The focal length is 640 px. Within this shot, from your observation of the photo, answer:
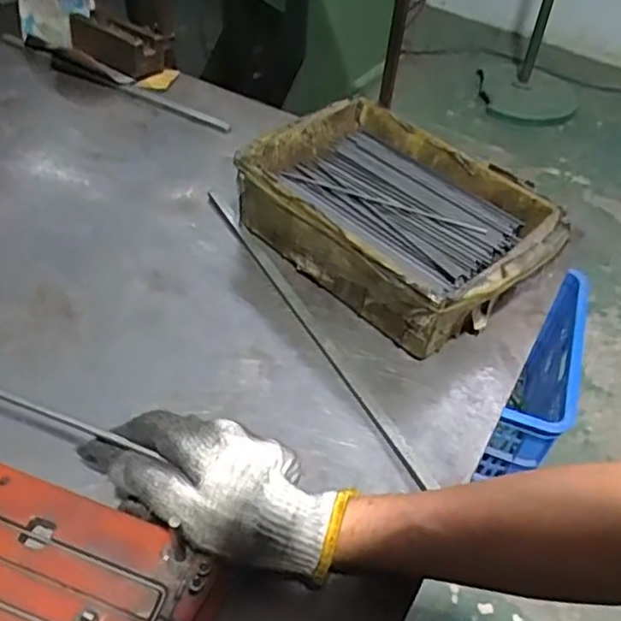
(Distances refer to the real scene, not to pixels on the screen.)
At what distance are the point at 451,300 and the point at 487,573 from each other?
0.181m

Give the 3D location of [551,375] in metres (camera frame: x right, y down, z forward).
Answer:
(0.443, 0.120, 1.186)

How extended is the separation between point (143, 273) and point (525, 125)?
1.956 meters

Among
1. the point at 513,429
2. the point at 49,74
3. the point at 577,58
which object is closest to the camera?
the point at 49,74

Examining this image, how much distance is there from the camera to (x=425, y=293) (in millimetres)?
463

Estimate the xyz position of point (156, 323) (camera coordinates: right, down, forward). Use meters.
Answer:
(-0.123, 0.011, 0.513)

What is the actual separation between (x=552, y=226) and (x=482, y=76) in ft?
6.168

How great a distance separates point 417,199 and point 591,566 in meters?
0.345

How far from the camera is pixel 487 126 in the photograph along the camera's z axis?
2164 mm

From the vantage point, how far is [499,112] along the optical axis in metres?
2.214

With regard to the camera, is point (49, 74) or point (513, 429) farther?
point (513, 429)

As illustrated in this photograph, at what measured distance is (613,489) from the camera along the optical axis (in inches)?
13.42

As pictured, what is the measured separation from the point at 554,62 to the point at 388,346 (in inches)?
90.33

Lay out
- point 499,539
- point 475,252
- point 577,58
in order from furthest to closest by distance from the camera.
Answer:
point 577,58 → point 475,252 → point 499,539

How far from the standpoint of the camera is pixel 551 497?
0.352 metres

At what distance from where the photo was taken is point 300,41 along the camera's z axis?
95.36 inches

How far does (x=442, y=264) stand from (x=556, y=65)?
7.323 ft

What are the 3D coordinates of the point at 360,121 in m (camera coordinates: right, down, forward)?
(0.052, -0.196, 0.666)

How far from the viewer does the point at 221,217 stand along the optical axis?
615 millimetres

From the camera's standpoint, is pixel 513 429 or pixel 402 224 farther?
pixel 513 429

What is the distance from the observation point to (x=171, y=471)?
1.215 ft

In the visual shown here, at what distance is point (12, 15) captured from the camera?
0.864 m

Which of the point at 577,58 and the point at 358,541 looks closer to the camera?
the point at 358,541
